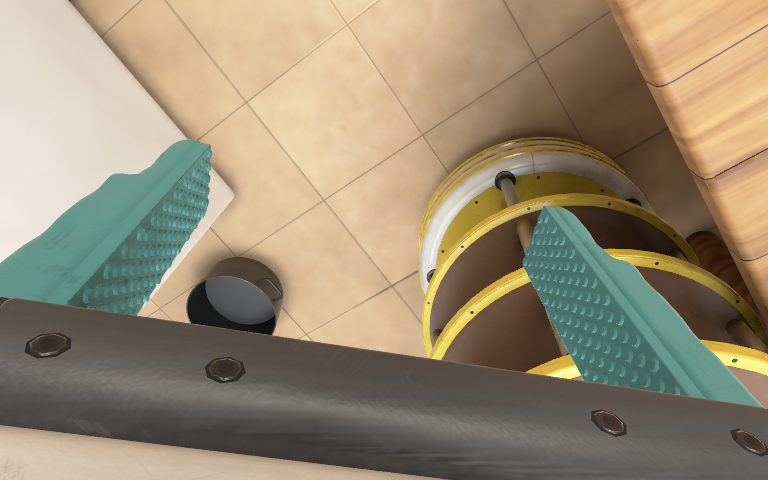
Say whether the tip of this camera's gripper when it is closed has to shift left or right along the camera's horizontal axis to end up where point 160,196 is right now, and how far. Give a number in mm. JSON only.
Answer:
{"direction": "left", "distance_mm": 51}

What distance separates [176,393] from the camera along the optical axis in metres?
0.062

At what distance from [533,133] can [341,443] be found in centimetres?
143.2

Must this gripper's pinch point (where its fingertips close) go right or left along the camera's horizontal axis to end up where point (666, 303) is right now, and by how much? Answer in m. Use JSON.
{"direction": "right", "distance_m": 0.072}

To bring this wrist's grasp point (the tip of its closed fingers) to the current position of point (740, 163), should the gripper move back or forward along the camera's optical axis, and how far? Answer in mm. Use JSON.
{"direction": "forward", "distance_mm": 436}

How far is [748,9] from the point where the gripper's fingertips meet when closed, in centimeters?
57.0

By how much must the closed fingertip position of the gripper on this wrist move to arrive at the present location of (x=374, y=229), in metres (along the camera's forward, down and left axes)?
(1.371, -0.019, 0.024)

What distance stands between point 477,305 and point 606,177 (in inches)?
22.79

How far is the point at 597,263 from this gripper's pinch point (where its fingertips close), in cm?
7.3

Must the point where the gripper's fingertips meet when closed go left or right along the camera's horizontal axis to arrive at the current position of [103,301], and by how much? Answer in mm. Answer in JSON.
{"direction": "left", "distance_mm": 52}

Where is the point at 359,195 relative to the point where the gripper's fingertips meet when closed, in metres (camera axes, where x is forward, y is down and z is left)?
(1.327, -0.112, 0.065)

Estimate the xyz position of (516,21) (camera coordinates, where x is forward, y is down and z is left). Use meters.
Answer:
(1.291, -0.516, -0.313)

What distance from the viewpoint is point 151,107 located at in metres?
1.386

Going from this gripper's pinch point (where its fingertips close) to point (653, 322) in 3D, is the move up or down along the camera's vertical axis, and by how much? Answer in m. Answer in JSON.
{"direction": "down", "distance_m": 0.030}

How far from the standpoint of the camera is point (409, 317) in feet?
5.519

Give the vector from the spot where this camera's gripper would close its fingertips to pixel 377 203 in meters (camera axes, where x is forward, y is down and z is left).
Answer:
(1.335, -0.091, 0.015)

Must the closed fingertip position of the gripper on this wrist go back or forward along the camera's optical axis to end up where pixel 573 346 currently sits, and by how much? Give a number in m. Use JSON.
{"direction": "back", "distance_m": 0.038}

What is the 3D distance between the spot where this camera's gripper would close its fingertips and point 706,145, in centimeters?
57.6

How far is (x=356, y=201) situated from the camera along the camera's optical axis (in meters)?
1.521

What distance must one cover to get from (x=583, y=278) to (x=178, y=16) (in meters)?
1.422
